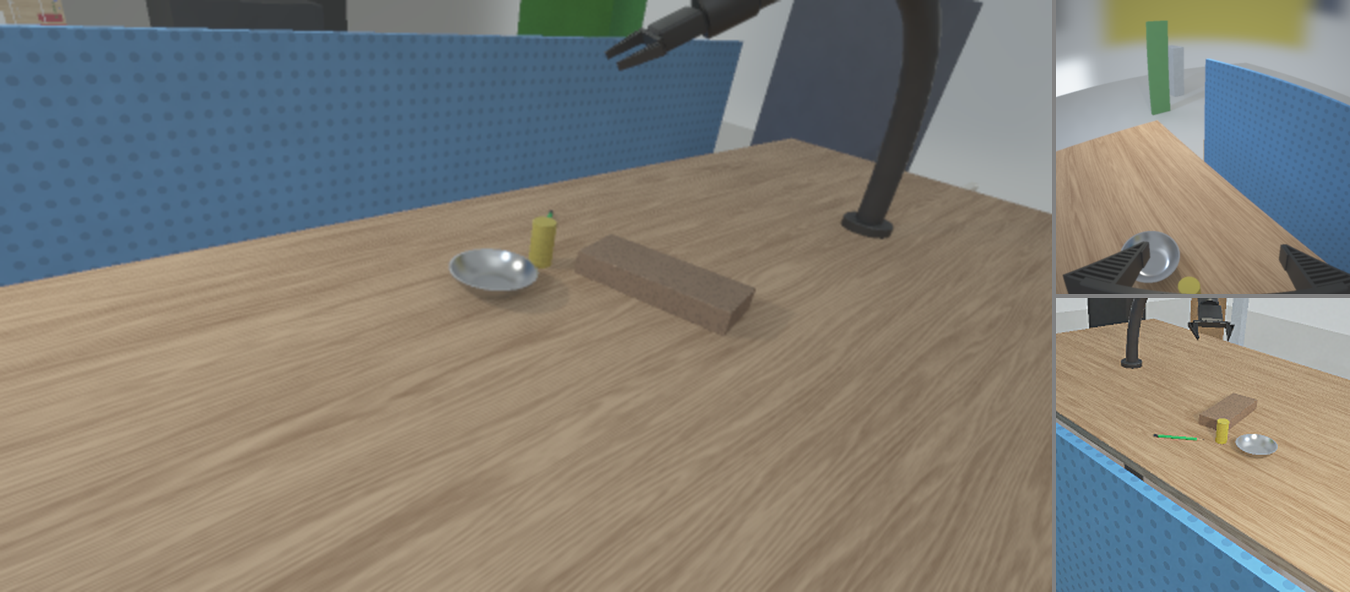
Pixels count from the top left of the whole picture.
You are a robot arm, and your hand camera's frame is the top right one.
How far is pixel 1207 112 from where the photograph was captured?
3.470ft

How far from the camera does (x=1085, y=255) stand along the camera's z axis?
38.8 centimetres

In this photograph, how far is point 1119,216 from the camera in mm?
487

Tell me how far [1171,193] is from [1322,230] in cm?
53.2

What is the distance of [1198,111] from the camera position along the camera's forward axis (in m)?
2.788

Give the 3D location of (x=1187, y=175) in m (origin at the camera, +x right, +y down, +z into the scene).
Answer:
(-0.044, 0.081, 0.622)

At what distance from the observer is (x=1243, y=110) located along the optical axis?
0.835 m

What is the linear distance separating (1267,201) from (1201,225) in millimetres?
483

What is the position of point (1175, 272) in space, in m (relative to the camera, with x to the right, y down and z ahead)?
(-0.057, 0.238, 0.372)

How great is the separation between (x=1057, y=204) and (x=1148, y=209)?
0.272 meters

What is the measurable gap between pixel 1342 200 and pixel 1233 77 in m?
0.595

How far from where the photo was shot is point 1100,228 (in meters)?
0.452

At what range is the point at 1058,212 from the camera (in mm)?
480

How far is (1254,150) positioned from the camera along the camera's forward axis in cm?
85.1
